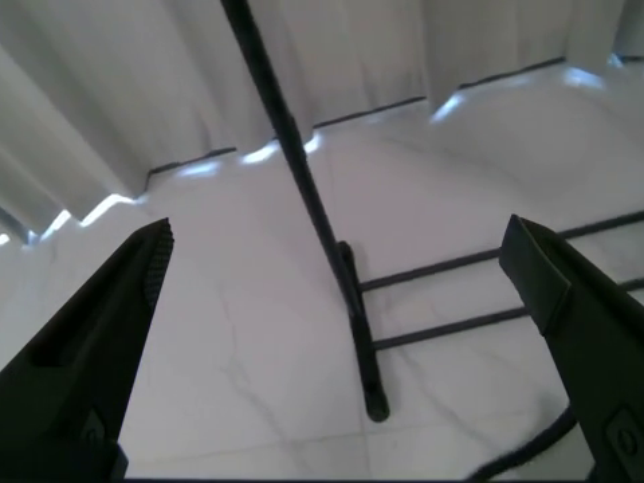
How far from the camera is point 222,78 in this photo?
3.925ft

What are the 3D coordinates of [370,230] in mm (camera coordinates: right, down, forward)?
(116, -27, 1054)

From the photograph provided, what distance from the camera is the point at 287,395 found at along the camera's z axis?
84.5 centimetres

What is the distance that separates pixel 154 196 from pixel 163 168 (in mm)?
108

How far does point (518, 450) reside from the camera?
0.707 m

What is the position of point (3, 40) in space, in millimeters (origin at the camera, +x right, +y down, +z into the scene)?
(-730, -461, 964)

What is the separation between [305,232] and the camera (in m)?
1.092

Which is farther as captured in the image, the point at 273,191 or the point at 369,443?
the point at 273,191

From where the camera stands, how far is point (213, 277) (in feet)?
3.540

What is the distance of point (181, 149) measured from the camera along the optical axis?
1.342 metres

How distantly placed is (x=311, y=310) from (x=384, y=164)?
1.510 ft

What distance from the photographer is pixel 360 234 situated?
105.3 cm

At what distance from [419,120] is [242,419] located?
90.9cm

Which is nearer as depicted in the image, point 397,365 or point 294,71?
point 397,365

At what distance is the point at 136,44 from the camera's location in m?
1.105

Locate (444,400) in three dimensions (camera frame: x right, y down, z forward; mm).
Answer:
(216, 280, 778)

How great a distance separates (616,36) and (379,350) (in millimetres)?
1037

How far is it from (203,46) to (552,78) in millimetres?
944

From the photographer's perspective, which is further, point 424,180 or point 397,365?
point 424,180

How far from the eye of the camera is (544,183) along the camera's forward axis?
1019 millimetres

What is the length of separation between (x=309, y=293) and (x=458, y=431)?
0.407 m
